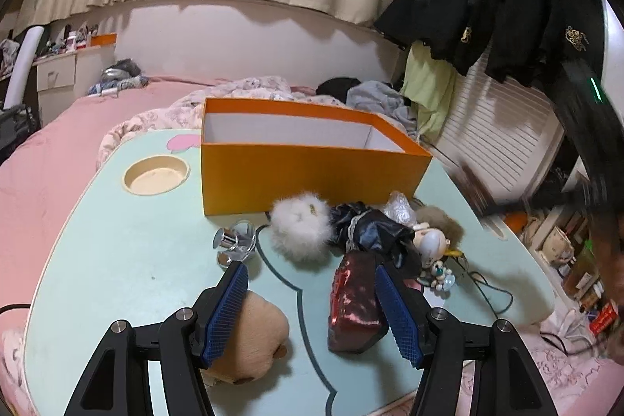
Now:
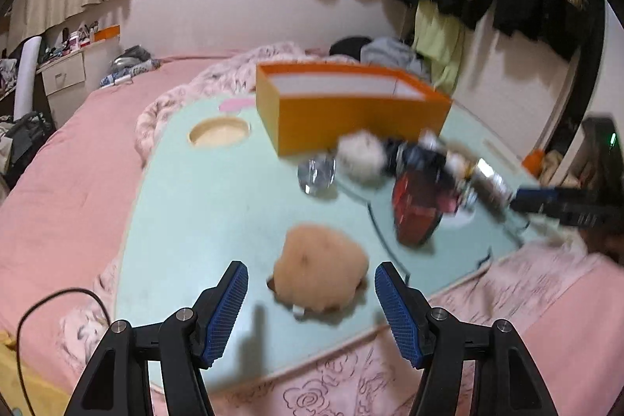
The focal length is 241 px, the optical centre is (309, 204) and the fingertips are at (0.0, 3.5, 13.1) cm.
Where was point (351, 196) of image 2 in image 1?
[279, 279]
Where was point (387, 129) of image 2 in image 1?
[351, 188]
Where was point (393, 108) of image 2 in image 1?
[362, 161]
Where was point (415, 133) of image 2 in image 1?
[385, 195]
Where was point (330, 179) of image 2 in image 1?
[253, 256]
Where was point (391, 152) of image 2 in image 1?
[343, 222]
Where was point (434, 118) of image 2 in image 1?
[409, 176]
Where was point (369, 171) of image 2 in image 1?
[305, 248]
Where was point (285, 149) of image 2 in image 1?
[211, 207]
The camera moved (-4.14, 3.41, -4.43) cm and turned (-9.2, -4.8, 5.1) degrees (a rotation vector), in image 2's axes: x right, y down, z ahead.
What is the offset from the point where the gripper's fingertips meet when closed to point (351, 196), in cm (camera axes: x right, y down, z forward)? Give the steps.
Match in image 1: (279, 279)
Lens distortion: small
Without the rotation = (279, 279) rotated by (9.2, 4.8, -5.1) degrees = (305, 239)
Parallax in x = 305 - 351 = -46 px
Pixels from centre = 305 - 309 = -4 px
Depth = (focal length * move right - pixels from centre * move ahead) / parallax = (241 * (-4.14) - (-4) * (-4.43)) / (-46) = (-997.74 - 17.72) / (-46) = -1015.46 / (-46) = 22.1 cm
Right of the camera = (x - centre x) * depth / focal length = (351 - 309) * 22.1 / 241 = 3.9 cm
Down from the camera = (y - centre y) * depth / focal length = (196 - 204) * 22.1 / 241 = -0.7 cm
From the fingertips = (right, down, depth) - fingertips = (3.9, -0.7, 22.1) - (0.0, 3.5, 13.1) = (3.9, -4.2, 9.0) cm
Is that point where the fingertips would close? no
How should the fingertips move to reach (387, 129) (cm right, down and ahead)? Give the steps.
Match in image 1: (351, 188)
Lens distortion: too large to triangulate
Estimated depth: about 26.1 cm
Right of the camera: about 9.1 cm
Down from the camera: about -8.7 cm
From the fingertips = (right, down, depth) - fingertips = (9.1, -8.7, 26.1) - (0.0, 3.5, 13.1) = (9.1, -12.2, 13.0) cm
Is that point where the fingertips would close? no
